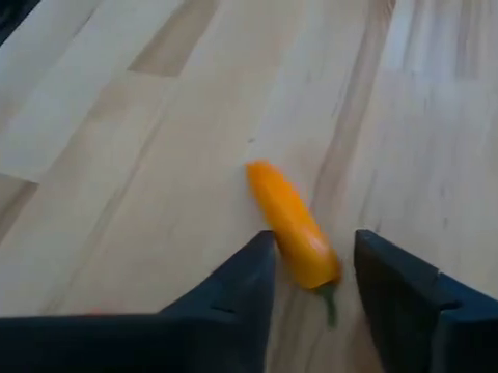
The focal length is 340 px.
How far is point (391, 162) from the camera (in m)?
0.12
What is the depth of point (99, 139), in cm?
15.6
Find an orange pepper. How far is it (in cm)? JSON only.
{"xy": [309, 257], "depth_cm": 10.5}
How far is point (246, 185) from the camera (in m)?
0.13
